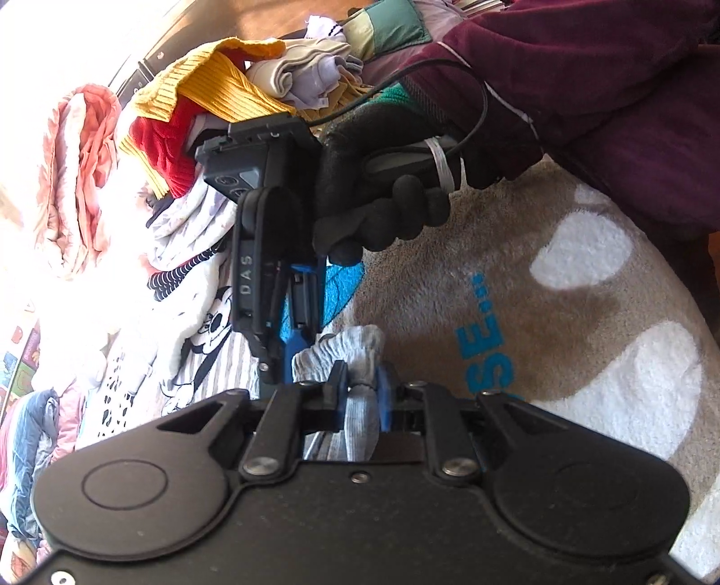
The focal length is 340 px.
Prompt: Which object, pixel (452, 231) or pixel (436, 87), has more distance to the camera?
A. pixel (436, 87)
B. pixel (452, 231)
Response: B

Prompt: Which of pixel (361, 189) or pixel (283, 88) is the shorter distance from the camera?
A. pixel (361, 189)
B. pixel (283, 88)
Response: A

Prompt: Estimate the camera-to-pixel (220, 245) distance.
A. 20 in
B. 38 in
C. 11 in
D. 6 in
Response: A

